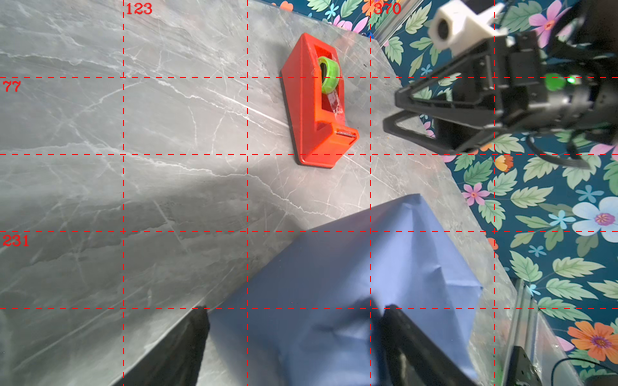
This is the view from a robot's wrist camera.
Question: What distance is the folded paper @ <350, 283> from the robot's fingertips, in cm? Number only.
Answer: 2.8

